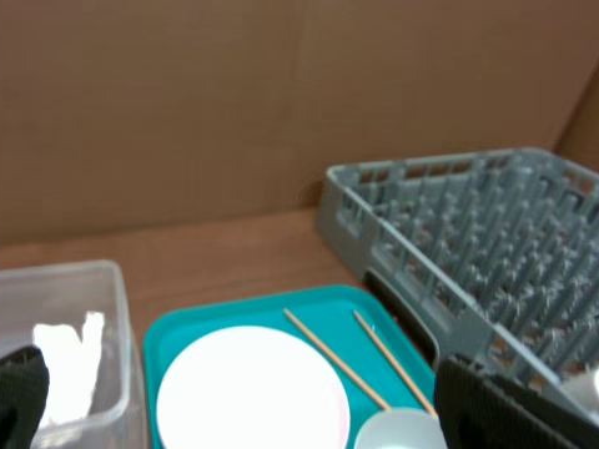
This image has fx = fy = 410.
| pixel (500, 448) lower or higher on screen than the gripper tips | Lower |
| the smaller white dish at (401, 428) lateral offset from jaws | Right by 14.6 cm |
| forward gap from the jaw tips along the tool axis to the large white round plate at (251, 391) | 23.3 cm |
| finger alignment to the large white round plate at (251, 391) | Right by 0.8 cm, down by 26.9 cm |
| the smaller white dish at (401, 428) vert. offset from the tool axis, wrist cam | Down by 26.0 cm |
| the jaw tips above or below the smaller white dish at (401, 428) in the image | Above |
